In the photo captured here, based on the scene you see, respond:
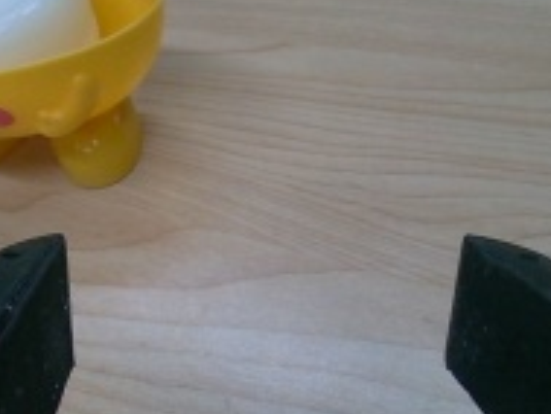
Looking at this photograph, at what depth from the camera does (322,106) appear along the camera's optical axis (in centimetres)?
23.2

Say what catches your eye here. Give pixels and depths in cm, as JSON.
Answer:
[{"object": "bowl", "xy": [16, 83], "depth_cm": 17.3}]

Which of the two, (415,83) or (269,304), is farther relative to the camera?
(415,83)

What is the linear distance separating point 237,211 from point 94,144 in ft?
0.175

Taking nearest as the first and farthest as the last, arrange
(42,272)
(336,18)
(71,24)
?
(42,272), (71,24), (336,18)

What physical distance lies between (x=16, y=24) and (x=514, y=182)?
0.154m

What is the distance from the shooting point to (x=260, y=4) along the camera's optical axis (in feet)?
0.922

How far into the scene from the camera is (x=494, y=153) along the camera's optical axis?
0.681 ft

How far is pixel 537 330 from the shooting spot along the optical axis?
0.280 ft

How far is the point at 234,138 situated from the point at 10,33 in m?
0.081

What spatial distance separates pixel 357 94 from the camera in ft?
0.766

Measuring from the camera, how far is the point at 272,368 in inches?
6.50

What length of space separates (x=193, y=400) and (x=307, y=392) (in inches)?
1.17

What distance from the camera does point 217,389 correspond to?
0.163 meters

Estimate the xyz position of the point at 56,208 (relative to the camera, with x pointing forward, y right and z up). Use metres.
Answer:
(0.213, -0.076, 0.000)

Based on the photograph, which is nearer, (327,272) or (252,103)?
(327,272)

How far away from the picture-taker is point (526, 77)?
229 millimetres

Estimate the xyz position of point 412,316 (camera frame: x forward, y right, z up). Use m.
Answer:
(0.172, 0.036, -0.029)
